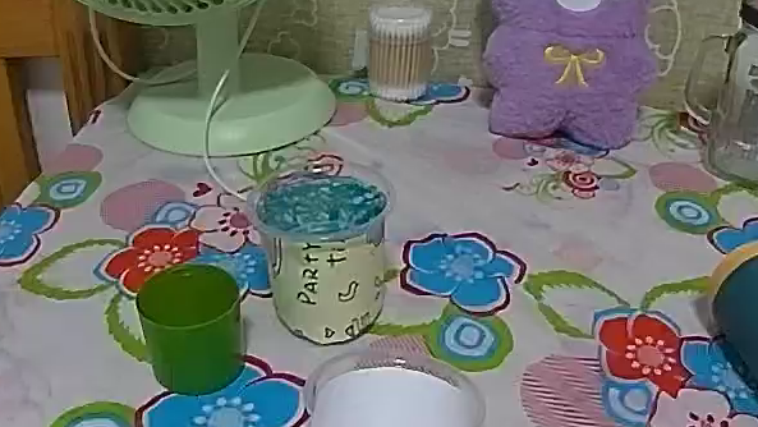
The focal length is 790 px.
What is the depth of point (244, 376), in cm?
39.6
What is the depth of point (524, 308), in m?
0.452
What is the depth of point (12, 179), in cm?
78.6
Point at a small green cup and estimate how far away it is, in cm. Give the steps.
Position in the image: (187, 308)
Opposite edges: (185, 263), (194, 394)
Size in pixels = √((194 − 185)² + (394 − 263)²) = 131 px
True size ≈ 6.7 cm
Depth = focal length × true size ÷ size in pixels = 790 × 6.7 ÷ 131 = 40.4 cm
